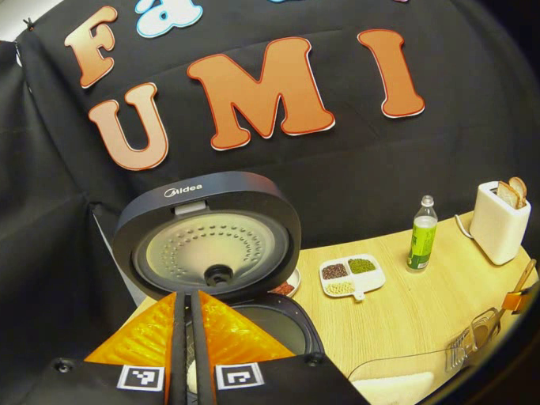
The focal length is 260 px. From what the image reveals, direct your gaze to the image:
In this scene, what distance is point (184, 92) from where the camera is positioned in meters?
0.647

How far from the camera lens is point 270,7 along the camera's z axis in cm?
51.6

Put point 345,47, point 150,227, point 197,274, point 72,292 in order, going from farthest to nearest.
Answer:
point 72,292 → point 345,47 → point 197,274 → point 150,227

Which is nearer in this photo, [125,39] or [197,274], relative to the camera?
[197,274]

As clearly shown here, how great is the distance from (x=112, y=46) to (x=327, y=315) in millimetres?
1094

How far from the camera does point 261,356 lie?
0.266 ft

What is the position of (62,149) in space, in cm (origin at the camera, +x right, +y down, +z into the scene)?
(-83.3, -24.7, 74.9)

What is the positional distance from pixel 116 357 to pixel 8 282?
81.7 cm

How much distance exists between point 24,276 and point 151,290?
628 millimetres

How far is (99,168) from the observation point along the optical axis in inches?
32.91

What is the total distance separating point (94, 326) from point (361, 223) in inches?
44.91

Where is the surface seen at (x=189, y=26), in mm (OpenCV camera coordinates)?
(-182, -594, 554)

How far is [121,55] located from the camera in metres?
0.600

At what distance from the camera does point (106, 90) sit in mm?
659

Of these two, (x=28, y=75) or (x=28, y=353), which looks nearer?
(x=28, y=353)

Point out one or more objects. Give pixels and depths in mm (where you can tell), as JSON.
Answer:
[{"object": "holder", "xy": [469, 341]}, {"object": "rice cooker", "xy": [281, 326], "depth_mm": 325}]

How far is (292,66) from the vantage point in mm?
586

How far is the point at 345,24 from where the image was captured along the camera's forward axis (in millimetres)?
526
